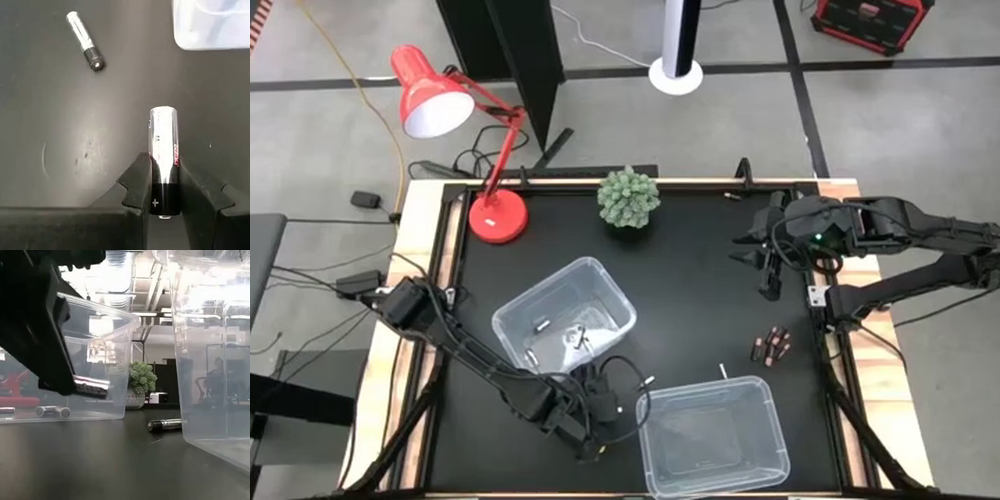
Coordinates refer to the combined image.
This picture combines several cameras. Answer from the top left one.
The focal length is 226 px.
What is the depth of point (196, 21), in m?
0.160
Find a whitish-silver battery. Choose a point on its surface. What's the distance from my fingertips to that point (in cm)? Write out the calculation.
Where the fingertips would meet: pixel (164, 166), depth ≈ 11.0 cm
Whitish-silver battery: pixel (163, 132), depth ≈ 9.1 cm
Ahead = object depth − fingertip depth = 9.1 − 11.0 = -1.9 cm
Right of the fingertips ≈ -0.2 cm
Down from the fingertips ≈ -1.7 cm
Distance = √(ahead² + right² + down²) = √((-1.9)² + (-0.2)² + (-1.7)²) = 2.6 cm
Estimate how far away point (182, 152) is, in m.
0.144
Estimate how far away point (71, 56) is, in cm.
16.0
